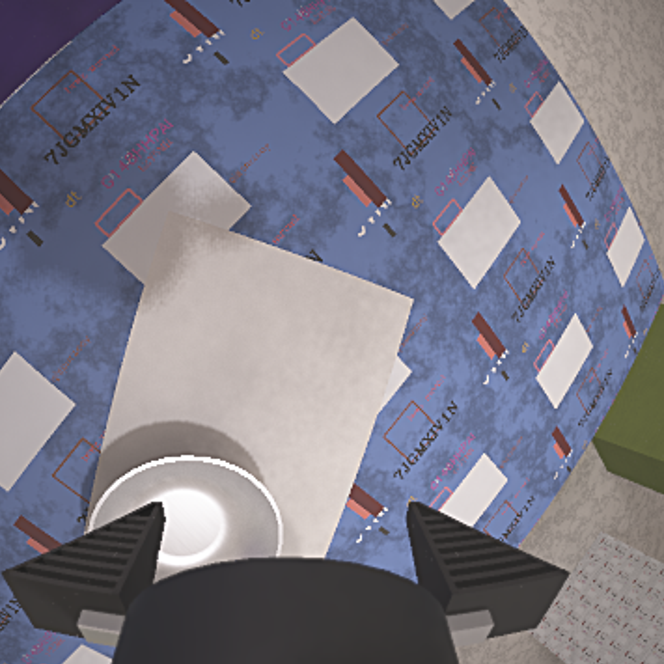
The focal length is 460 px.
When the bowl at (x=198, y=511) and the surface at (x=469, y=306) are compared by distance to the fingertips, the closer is the bowl.
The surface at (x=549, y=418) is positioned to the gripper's right.
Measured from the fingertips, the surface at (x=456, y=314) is 12.0 inches away.
